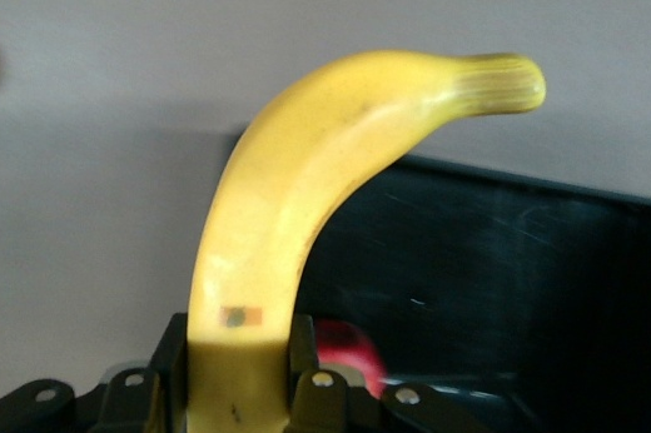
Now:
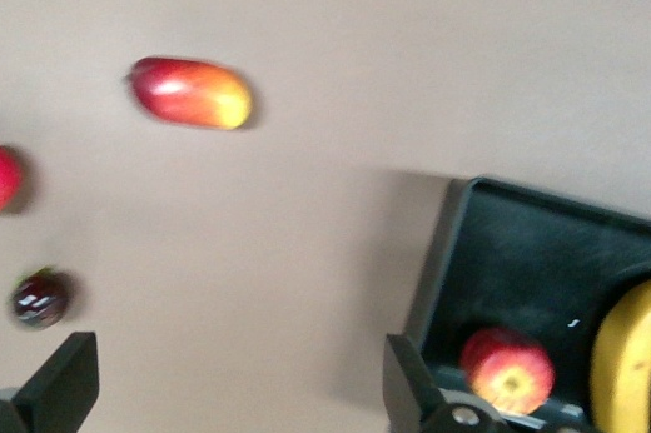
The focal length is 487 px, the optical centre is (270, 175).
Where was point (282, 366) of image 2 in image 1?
hidden
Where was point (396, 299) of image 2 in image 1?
hidden
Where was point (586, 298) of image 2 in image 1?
[428, 268]
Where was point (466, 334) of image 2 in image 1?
hidden
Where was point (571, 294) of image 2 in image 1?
[411, 266]
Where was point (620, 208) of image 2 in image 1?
[457, 157]
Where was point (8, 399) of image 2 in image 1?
on the gripper
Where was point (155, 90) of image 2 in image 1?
out of view
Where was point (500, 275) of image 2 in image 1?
[327, 252]
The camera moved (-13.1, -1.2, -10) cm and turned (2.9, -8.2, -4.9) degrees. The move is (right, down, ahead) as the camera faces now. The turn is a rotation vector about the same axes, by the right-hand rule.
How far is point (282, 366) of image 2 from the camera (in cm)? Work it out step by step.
Match in image 1: hidden, so can't triangulate
Depth ~ 51.8 cm
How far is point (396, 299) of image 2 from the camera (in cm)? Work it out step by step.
Match in image 1: hidden, so can't triangulate
Depth ~ 49.2 cm
